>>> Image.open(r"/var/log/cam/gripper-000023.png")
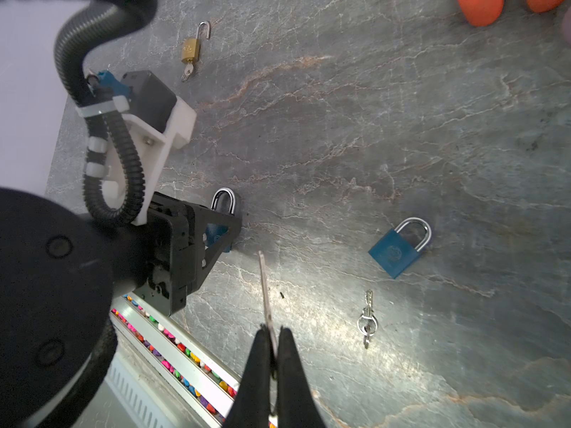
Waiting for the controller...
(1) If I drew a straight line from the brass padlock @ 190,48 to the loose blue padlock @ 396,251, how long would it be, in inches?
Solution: 12.9 in
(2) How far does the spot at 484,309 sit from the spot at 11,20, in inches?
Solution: 32.3 in
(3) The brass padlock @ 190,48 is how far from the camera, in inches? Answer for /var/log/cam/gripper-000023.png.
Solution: 11.8 in
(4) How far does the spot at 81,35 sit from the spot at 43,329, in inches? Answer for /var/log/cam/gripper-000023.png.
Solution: 3.9 in
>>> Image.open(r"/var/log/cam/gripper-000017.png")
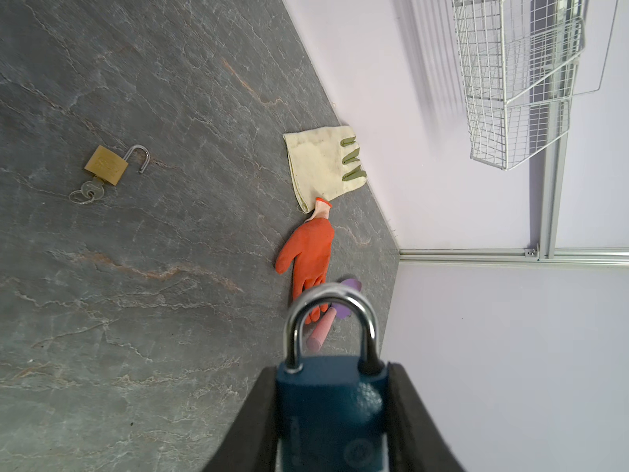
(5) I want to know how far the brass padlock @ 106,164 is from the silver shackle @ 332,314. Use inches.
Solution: 15.6 in
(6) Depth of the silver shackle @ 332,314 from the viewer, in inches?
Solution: 19.9 in
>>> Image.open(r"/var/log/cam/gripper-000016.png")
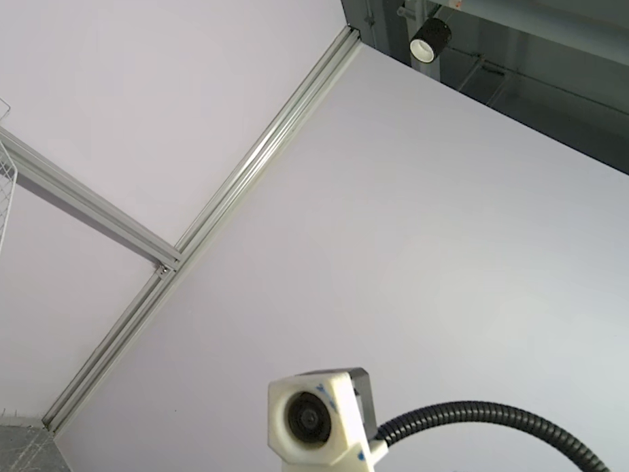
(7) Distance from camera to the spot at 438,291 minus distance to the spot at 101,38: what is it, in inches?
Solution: 9.0 in
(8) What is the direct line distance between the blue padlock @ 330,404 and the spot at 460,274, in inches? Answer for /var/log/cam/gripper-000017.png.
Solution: 33.2 in
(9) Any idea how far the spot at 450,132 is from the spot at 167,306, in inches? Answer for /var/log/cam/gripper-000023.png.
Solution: 8.9 in
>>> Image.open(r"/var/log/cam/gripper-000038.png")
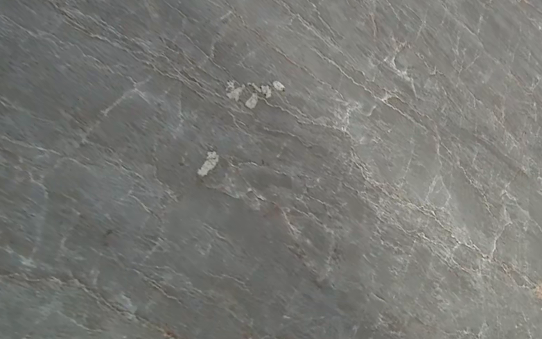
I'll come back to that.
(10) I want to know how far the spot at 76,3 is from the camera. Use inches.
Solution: 12.0 in
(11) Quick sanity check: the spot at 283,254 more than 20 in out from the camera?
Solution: no
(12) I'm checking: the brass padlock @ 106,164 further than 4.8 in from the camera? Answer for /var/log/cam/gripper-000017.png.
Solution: yes
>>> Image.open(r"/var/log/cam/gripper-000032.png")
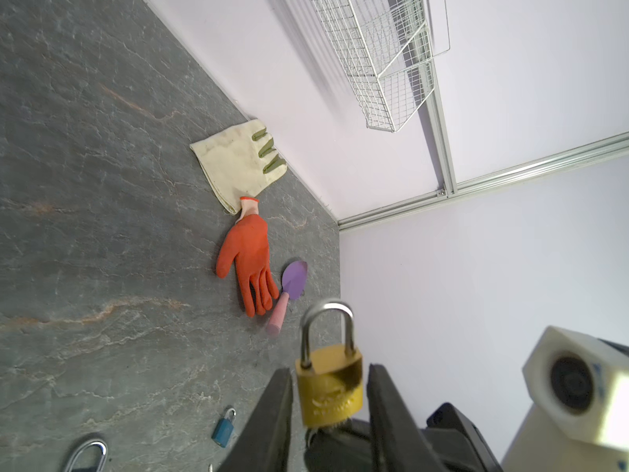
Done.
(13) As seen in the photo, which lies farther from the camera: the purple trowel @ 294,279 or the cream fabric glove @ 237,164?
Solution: the purple trowel
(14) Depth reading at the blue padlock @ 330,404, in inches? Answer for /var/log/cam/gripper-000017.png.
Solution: 3.2 in
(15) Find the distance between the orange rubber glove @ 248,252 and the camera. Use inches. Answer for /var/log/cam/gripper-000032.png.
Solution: 19.1 in
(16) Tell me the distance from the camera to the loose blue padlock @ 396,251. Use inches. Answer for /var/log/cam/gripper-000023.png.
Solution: 6.9 in
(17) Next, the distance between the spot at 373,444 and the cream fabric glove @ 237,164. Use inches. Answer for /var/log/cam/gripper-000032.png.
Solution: 20.0 in
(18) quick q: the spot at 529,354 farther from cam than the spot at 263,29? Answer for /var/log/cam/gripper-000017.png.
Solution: yes
